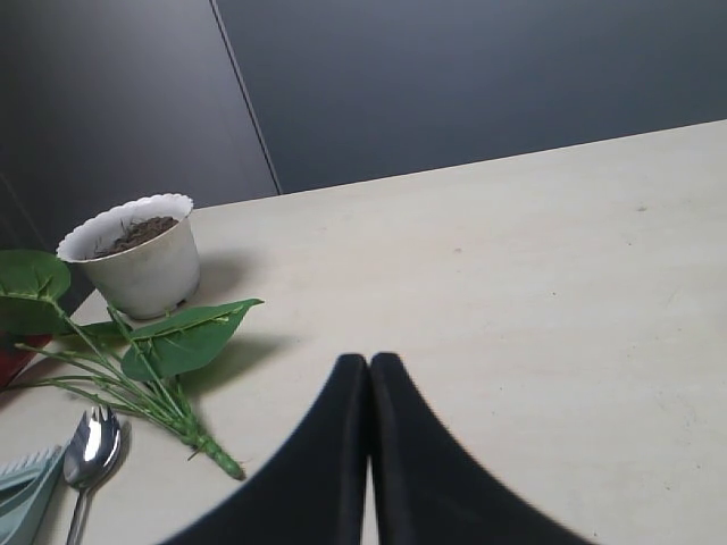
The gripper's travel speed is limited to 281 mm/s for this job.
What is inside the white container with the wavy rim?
Dark brown soil
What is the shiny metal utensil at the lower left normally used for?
Eating or scooping food
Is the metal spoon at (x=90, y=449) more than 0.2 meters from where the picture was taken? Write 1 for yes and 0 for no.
1
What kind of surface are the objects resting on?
A pale, light-coloured tabletop
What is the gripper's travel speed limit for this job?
The travel speed limit is 281 mm/s.
